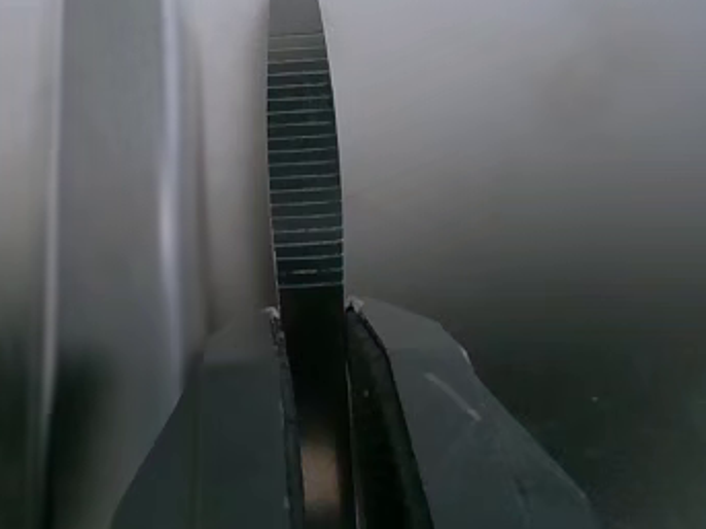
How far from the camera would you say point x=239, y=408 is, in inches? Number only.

2.8

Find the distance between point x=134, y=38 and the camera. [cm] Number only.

11.6

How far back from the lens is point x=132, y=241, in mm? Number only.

104

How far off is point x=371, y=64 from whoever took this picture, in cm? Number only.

13.8

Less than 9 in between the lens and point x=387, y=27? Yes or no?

Yes

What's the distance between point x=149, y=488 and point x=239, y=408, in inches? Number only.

0.5

